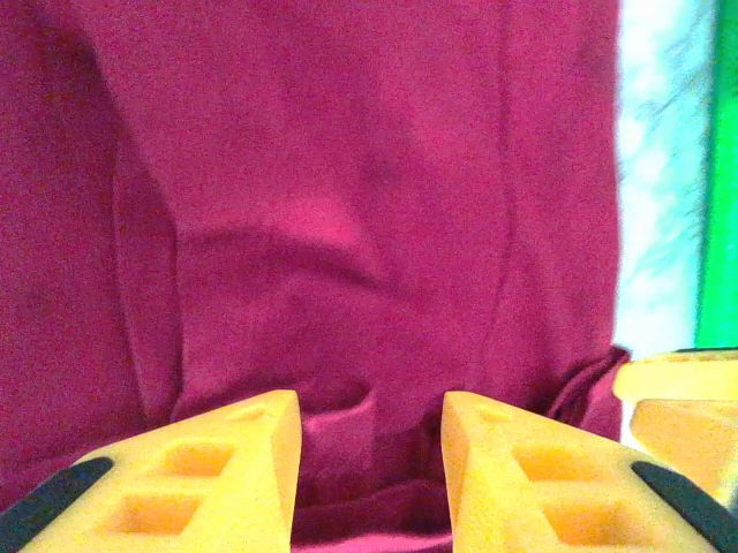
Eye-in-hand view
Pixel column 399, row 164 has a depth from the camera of one hundred forty-four millimetres.
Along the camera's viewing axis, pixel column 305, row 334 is one hundred thirty millimetres out.
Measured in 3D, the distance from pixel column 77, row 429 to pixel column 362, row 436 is seventy-five millimetres.
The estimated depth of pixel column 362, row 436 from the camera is one hundred thirty-seven millimetres.
